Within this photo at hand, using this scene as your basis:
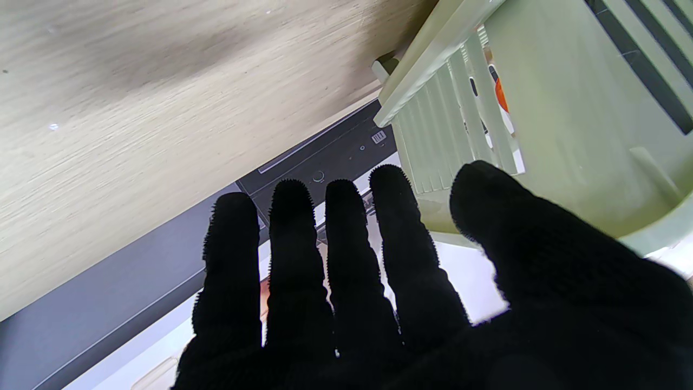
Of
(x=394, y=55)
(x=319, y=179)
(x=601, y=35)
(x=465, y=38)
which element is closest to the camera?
(x=601, y=35)

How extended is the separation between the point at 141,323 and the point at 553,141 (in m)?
0.68

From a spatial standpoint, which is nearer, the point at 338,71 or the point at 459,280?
the point at 338,71

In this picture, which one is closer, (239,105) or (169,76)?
(169,76)

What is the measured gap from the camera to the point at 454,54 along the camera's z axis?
212 millimetres

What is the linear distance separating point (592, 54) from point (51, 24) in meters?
0.23

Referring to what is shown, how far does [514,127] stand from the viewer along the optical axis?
179 mm

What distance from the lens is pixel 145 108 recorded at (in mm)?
174

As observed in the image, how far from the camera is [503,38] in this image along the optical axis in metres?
0.17

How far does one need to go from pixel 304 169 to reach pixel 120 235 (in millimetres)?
277

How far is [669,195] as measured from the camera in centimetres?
12.8

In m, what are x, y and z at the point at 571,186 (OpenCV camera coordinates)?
(0.119, -0.003, 0.157)

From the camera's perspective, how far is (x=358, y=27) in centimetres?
24.7

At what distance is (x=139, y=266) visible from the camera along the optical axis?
1.773 ft

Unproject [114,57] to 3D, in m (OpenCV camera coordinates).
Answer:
(-0.104, -0.060, 0.130)

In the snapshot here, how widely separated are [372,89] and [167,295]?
53.1 centimetres

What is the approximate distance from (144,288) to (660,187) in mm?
688

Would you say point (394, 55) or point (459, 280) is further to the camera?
point (459, 280)

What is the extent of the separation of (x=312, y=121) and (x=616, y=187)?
1.185 feet

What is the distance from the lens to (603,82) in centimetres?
14.2

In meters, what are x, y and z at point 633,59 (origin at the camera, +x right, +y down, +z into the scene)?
(0.136, -0.064, 0.139)

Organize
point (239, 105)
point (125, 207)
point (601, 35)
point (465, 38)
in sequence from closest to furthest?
point (601, 35) → point (465, 38) → point (239, 105) → point (125, 207)

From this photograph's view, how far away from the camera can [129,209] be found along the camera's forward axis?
0.31 meters
